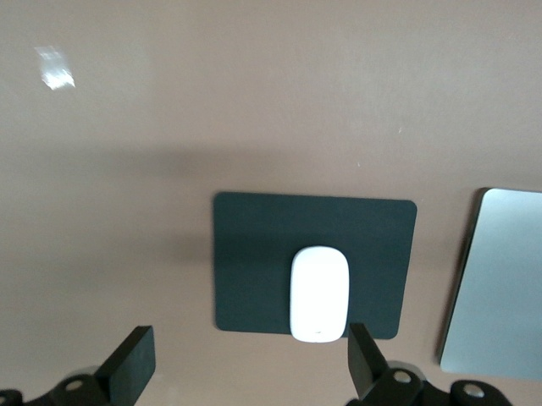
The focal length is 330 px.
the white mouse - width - 2.4in.
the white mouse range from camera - 13.3in.
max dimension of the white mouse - 4.3in.
